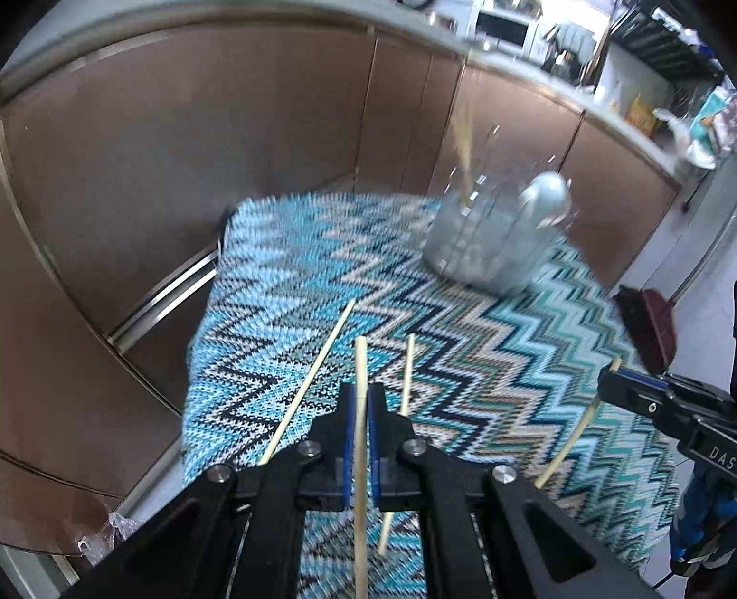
> Estimate how far from the lens the spot at pixel (446,260) is.
It's about 12.7 inches away.
> Depth check: which is nearer the camera, the worktop at (533,356) or the long loose chopstick at (309,378)?
Closer: the long loose chopstick
> i need the depth for the point at (407,370)
About 9.8 inches.
> Calculate the distance from the point at (407,370) to the spot at pixel (514,184).
Estimated: 8.2 inches.
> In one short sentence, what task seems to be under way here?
Two grippers seem to be picking up loose thin sticks from a table, perhaps to put them in the clear container.
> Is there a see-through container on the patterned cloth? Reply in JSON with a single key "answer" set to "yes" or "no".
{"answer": "yes"}
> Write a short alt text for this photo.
A black gripper holds a pale stick over a zigzag-patterned cloth in a kitchen, with another gripper at the right.
